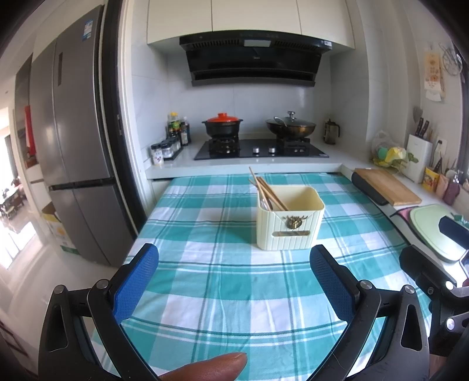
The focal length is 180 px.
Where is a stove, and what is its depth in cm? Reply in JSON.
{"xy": [217, 147], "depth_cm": 104.2}
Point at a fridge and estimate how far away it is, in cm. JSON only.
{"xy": [82, 156], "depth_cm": 73.7}
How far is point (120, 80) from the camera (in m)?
0.564
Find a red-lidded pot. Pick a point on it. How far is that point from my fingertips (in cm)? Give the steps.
Where the fingertips would meet: at (232, 241), depth ≈ 13.1 cm
Red-lidded pot: at (222, 126), depth ≈ 98.6 cm
Forward = object depth − fingertip depth = 98.6 − 13.1 = 85.5 cm
Right of the fingertips ≈ -6.2 cm
Down from the fingertips ≈ -42.2 cm
Straight-line distance = √(forward² + right² + down²) = √(85.5² + (-6.2)² + (-42.2)²) = 95.5 cm
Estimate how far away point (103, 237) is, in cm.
101.6
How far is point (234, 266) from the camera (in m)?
0.410
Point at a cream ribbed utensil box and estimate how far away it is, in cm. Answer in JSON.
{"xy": [292, 229], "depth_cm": 40.6}
